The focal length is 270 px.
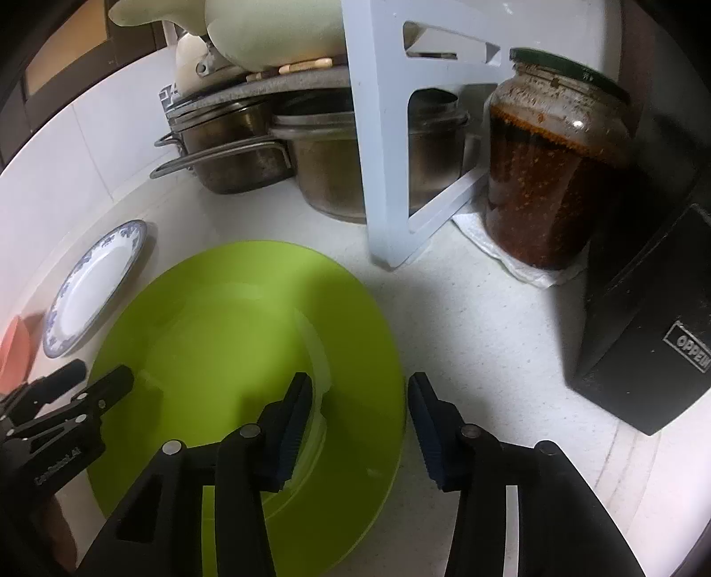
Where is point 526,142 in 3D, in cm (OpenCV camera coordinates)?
(8.8, -8.5, 10.5)

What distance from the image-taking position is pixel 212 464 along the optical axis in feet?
0.206

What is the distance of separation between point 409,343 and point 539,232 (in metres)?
0.106

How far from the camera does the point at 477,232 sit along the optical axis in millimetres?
180

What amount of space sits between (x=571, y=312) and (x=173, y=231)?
0.363 metres

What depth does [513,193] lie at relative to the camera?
13.6cm

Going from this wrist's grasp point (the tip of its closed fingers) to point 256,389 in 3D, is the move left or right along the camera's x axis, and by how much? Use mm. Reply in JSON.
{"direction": "left", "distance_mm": 53}

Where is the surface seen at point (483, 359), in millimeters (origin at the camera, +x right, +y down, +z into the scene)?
(64, 28, 129)

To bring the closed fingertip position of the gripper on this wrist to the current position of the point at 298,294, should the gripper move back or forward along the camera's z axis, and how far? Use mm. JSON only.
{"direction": "forward", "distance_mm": 20}

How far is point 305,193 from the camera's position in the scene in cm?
21.5

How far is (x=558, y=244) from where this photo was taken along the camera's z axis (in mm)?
136

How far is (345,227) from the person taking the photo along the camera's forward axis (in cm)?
20.3

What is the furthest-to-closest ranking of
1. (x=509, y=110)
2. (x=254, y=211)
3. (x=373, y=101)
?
(x=254, y=211) > (x=509, y=110) > (x=373, y=101)

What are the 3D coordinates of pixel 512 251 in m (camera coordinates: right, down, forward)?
(0.101, -0.035, 0.160)

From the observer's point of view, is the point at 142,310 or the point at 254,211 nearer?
the point at 142,310

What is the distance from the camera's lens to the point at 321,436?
0.341 ft

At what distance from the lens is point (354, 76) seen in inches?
2.83

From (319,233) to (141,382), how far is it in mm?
169

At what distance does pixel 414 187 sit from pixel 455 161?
4.0 cm

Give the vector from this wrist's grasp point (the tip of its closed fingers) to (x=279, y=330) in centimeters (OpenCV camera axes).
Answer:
(-4.6, -2.2, 1.8)

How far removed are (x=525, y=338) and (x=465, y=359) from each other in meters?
0.040

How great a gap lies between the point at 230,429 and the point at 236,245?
118 mm

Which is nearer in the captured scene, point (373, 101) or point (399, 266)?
point (373, 101)

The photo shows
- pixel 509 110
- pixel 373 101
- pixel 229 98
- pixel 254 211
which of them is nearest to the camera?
pixel 373 101

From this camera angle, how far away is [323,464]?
0.314 feet

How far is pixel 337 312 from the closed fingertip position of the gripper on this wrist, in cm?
3.5
